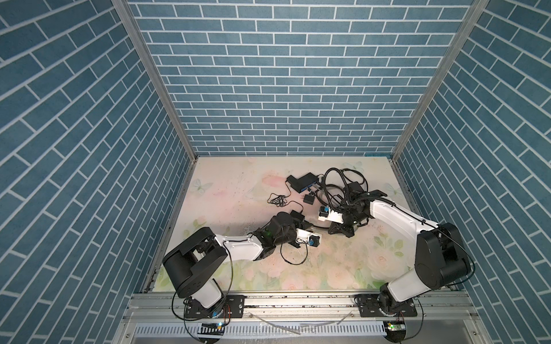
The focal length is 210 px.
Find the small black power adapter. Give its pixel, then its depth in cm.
(308, 199), 103.7 cm
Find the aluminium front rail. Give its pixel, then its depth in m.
(311, 308), 0.765 m
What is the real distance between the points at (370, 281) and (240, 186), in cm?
72.9
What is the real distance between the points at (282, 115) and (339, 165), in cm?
44.0
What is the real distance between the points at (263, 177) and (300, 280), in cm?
54.3
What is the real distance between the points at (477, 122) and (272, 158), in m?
0.910
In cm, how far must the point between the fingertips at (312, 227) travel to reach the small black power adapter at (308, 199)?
21.3
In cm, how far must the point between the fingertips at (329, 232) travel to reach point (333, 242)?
9.0
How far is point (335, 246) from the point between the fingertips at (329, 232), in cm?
9.5
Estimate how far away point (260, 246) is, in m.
0.625
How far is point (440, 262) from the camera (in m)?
0.453
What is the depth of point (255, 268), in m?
0.845
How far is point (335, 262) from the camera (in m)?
0.857
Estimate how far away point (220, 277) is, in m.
0.823
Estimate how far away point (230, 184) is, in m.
1.117
